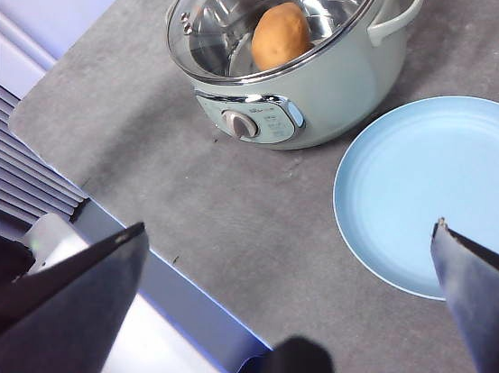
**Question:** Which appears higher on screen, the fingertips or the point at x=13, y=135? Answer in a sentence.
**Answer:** In the camera image, the point at x=13, y=135 appears higher than the fingertips.

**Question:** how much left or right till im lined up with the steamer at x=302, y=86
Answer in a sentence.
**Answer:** I need to move sideways to line up with the steamer at x=302, y=86, and the move is 1.1 centimetres right.

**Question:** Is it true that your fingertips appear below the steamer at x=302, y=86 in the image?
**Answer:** Yes.

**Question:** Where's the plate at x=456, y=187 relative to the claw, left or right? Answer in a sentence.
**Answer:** From the hand's current position, the plate at x=456, y=187 is to the right.

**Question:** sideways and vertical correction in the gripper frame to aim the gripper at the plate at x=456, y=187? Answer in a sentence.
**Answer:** In the gripper frame, pointing the fingers straight at the plate at x=456, y=187 calls for a shift of 15.5 centimetres right and 9.4 centimetres down.

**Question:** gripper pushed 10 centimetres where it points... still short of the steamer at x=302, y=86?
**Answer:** Yes.

